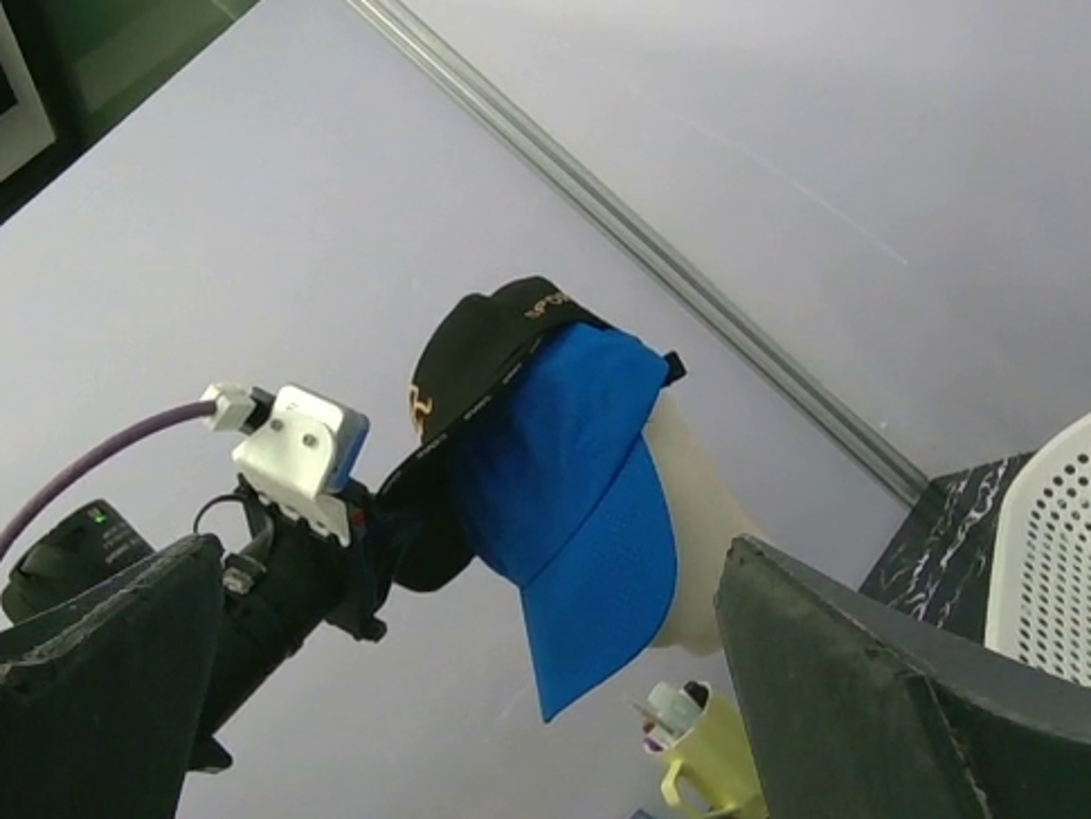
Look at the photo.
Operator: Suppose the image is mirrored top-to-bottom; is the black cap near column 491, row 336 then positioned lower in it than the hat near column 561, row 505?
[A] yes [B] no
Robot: [A] yes
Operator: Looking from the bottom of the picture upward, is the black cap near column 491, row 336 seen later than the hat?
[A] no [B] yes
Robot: [B] yes
